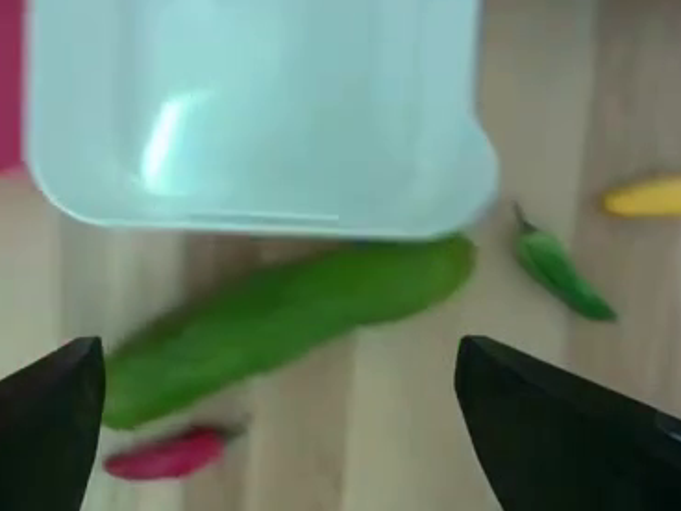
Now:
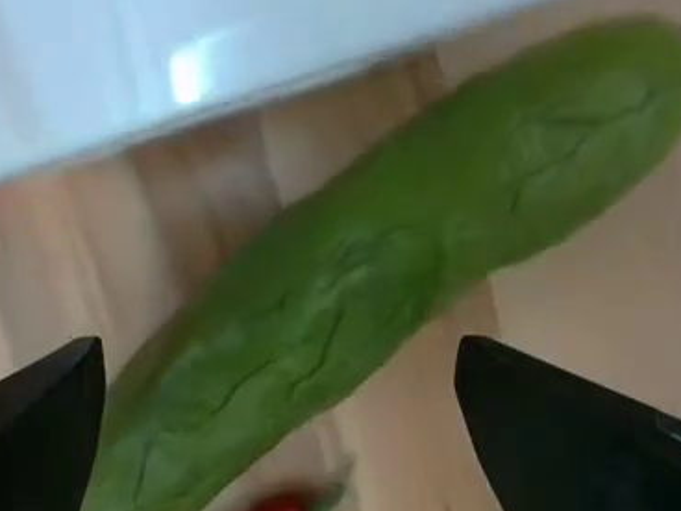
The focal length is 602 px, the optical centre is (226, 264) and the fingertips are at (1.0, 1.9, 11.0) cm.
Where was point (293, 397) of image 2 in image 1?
[248, 364]
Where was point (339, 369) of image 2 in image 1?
[273, 355]
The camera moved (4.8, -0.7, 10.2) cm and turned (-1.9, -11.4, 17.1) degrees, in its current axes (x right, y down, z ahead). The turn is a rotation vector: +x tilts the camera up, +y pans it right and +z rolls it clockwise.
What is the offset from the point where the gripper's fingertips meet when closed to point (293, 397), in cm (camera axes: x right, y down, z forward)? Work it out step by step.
Match in image 1: (248, 364)
Lens distortion: small
Corrected for the turn = (248, 364) rotated by (1.9, 11.4, -17.1) degrees = (395, 317)
Disparity in x = 395 − 293 = 102 px
Pixels from centre = 395 − 226 = 169 px
Depth = (focal length × move right − pixels from centre × move ahead) ÷ disparity = (602 × 4.8 − 169 × 10.2) ÷ 102 = (2889.6 − 1723.8) ÷ 102 = 1165.8 ÷ 102 = 11.4 cm
Right of the camera = (x − centre x) × depth ÷ focal length = (293 − 226) × 11.4 ÷ 602 = 1.3 cm
Down from the camera = (y − centre y) × depth ÷ focal length = (397 − 264) × 11.4 ÷ 602 = 2.5 cm
Offset = (right, down, depth) − fingertips = (1.3, 2.5, 11.4) − (1.0, 1.9, 11.0) = (0.3, 0.6, 0.4) cm
Is that point where the fingertips would close? yes
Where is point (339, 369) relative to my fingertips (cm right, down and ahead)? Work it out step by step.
Match in image 1: (273, 355)
Lens distortion: small
Corrected for the turn = (273, 355) rotated by (1.9, 11.4, -17.1) degrees = (418, 301)
Disparity in x = 418 − 339 = 79 px
Pixels from centre = 418 − 226 = 192 px
Depth = (focal length × move right − pixels from centre × move ahead) ÷ disparity = (602 × 4.8 − 192 × 10.2) ÷ 79 = (2889.6 − 1958.4) ÷ 79 = 931.2 ÷ 79 = 11.8 cm
Right of the camera = (x − centre x) × depth ÷ focal length = (339 − 226) × 11.8 ÷ 602 = 2.2 cm
Down from the camera = (y − centre y) × depth ÷ focal length = (369 − 264) × 11.8 ÷ 602 = 2.1 cm
Offset = (right, down, depth) − fingertips = (2.2, 2.1, 11.8) − (1.0, 1.9, 11.0) = (1.2, 0.2, 0.8) cm
Is that point where the fingertips would close? maybe
